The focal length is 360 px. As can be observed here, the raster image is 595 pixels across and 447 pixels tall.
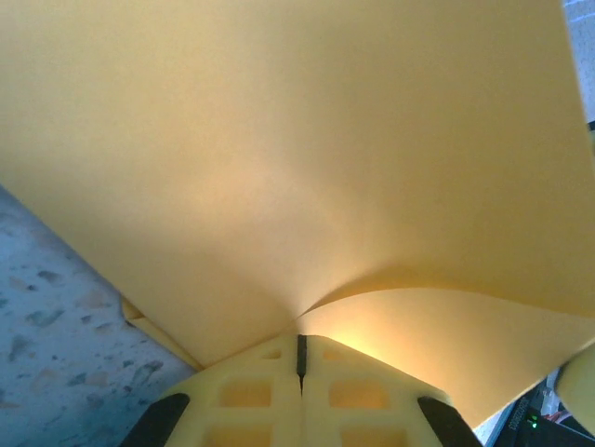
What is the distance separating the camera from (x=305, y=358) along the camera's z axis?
2.97 inches

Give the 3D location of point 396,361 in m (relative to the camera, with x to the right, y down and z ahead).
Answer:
(0.027, 0.038, 0.098)

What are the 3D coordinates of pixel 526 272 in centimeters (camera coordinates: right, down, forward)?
(6.2, 1.3, 9.7)

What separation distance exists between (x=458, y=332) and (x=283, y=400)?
0.199ft

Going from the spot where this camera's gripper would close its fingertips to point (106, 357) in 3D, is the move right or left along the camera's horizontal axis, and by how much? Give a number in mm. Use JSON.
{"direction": "left", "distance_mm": 34}

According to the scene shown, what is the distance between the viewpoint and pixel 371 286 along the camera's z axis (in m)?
0.093

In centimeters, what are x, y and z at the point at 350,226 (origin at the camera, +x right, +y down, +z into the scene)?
(1.3, 0.1, 8.7)

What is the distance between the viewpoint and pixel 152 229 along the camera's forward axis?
0.202 ft

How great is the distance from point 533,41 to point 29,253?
11.4 centimetres

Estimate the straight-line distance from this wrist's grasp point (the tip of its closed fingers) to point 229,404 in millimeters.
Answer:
28

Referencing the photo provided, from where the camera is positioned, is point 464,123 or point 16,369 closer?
point 16,369

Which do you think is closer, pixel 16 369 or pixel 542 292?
pixel 16 369

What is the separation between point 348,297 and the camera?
92mm

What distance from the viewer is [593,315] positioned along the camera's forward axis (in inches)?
3.80

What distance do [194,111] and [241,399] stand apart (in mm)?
55

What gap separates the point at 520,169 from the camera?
0.092 m

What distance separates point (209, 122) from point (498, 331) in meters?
0.093

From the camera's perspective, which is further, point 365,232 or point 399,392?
point 365,232

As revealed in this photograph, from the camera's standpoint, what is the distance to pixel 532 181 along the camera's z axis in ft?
0.301

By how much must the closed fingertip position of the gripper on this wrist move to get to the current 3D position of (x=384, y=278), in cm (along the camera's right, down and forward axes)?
(2.1, -2.0, 0.1)

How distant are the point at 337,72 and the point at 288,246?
38 millimetres

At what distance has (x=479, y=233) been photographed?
0.096 m

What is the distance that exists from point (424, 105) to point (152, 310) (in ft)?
0.248

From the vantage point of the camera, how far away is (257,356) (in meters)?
0.077
